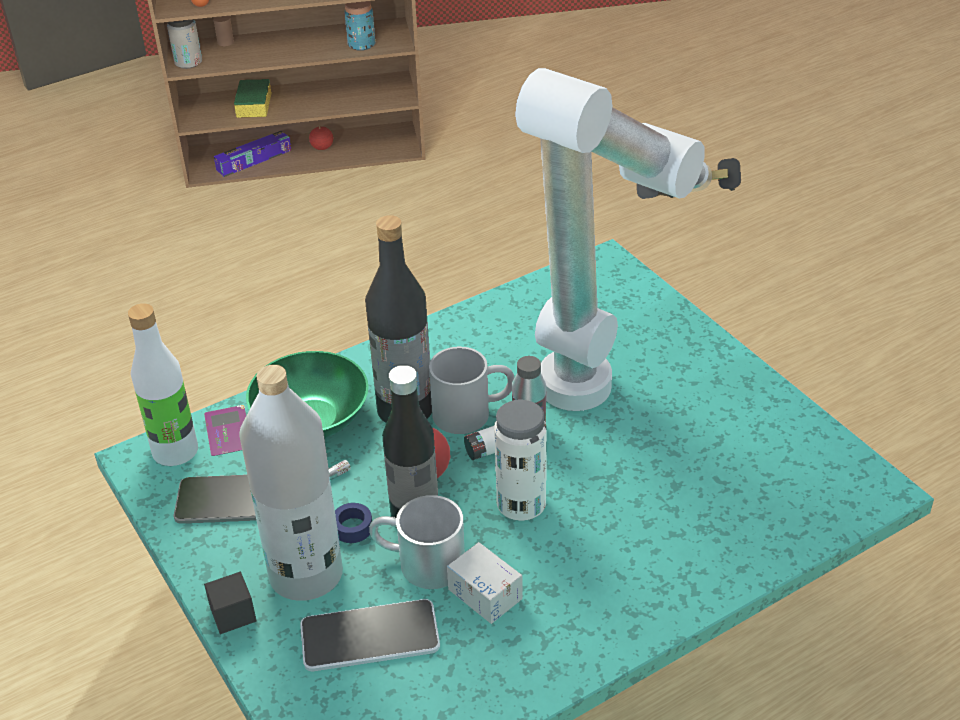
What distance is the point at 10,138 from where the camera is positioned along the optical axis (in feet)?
11.528

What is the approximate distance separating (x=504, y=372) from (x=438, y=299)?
1226 millimetres

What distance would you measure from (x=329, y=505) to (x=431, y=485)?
5.75 inches

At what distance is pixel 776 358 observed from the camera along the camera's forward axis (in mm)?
2769

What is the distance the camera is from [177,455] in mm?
1712

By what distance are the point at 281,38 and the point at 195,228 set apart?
510 millimetres

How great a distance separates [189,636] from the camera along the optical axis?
2.273 metres

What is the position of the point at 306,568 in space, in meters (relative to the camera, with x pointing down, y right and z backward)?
(0.236, -0.196, -1.514)

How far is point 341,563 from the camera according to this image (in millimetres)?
1572

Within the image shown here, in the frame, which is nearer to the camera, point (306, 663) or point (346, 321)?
point (306, 663)

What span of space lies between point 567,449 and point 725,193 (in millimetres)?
1661

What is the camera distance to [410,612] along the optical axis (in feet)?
4.992

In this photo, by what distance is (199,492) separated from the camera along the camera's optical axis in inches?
65.86

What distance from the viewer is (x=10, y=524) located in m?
2.479

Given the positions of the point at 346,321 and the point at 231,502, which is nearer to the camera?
the point at 231,502

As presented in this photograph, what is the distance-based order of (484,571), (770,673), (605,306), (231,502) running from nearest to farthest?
1. (484,571)
2. (231,502)
3. (605,306)
4. (770,673)

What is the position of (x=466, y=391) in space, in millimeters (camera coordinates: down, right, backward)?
(40, -17, -1703)
